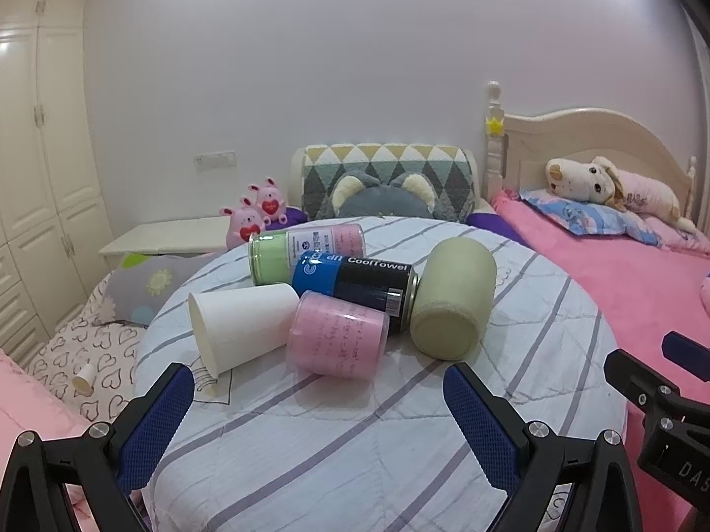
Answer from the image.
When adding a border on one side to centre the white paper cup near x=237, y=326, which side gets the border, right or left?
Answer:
Left.
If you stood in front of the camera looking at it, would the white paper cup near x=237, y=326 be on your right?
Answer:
Yes.
